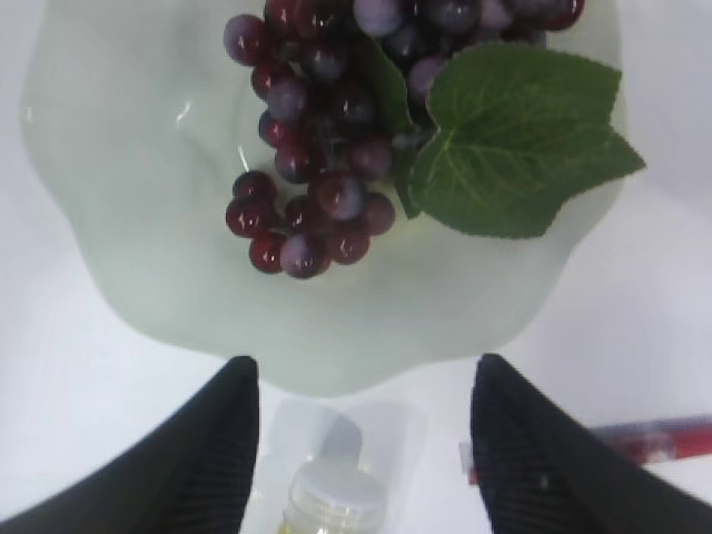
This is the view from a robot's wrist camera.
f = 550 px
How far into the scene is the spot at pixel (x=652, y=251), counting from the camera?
27.0 centimetres
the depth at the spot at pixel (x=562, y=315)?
26.7 centimetres
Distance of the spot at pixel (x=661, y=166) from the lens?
26.9 centimetres
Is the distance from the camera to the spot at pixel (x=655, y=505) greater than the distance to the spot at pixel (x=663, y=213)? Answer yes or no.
No
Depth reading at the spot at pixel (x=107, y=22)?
21.0 centimetres
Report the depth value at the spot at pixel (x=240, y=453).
10.2 centimetres
